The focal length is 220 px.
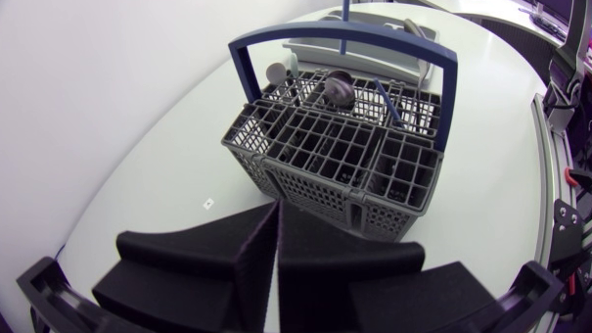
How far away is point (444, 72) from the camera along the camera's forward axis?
117mm

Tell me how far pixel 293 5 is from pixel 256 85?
0.797 metres

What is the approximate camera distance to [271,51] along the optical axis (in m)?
0.607

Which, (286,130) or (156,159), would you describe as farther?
(156,159)

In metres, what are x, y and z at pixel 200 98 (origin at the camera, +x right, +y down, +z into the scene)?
(-0.264, -0.183, 0.548)

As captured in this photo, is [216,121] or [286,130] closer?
[286,130]

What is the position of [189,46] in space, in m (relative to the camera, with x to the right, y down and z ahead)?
(-0.321, -0.354, 0.538)

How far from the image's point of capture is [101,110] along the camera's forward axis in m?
0.400

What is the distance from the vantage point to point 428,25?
52.9 centimetres

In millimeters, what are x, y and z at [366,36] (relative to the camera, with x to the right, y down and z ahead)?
(49, -87, 126)

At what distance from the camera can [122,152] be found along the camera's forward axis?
497 millimetres

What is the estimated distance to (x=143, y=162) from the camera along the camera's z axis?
457mm

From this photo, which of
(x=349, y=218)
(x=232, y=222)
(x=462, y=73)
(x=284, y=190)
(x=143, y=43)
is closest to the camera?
(x=232, y=222)

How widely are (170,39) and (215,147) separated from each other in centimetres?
37.9

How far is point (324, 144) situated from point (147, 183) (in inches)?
16.20

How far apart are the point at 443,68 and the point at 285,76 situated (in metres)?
0.195

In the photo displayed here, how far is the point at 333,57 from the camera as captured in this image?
0.447 meters

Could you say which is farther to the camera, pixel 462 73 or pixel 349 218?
pixel 462 73

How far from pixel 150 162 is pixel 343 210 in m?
0.462

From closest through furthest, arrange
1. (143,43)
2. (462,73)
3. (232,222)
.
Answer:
(232,222)
(462,73)
(143,43)

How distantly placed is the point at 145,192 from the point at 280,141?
0.363 meters

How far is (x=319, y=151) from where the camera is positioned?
209mm

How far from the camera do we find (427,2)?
70.4 centimetres
